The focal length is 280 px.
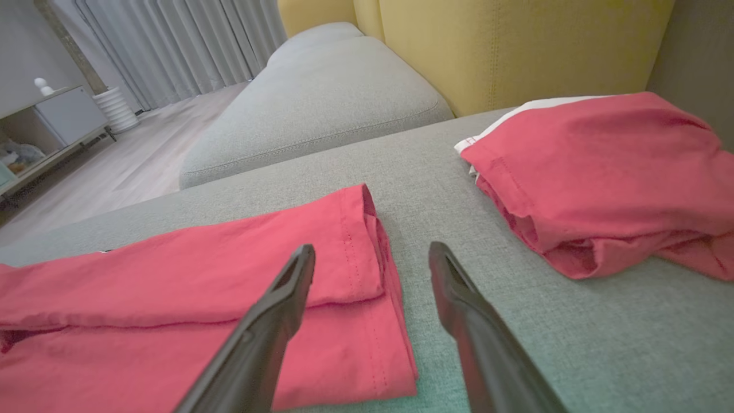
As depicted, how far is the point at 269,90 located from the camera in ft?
2.298

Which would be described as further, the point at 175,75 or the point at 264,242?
the point at 175,75

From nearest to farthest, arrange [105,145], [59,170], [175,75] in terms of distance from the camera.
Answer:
[59,170], [105,145], [175,75]

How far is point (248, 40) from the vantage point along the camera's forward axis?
293.1 centimetres

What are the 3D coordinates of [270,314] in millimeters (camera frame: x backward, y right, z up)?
(-76, -26, -23)

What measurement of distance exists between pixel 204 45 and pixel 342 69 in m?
3.149

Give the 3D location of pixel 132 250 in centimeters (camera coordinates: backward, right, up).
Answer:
(-21.1, -17.9, -1.7)

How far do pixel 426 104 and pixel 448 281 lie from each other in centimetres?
49.1

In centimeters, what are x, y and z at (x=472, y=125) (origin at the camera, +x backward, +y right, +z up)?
(-32.4, 12.1, 11.9)

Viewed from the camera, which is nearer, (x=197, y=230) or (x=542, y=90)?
(x=197, y=230)

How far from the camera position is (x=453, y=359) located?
0.426 feet

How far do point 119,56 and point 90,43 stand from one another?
0.252 meters

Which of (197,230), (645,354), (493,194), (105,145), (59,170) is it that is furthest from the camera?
(105,145)

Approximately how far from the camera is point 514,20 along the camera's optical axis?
38.1 cm

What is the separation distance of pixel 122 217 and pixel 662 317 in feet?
1.557

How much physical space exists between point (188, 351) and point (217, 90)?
372.3 cm

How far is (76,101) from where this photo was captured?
81.95 inches

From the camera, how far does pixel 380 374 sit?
122 millimetres

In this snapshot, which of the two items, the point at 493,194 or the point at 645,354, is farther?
the point at 493,194

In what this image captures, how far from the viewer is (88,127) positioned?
84.80 inches

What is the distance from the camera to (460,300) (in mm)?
79

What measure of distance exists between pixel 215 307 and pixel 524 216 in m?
0.176

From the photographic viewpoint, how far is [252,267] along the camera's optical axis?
17.3 cm
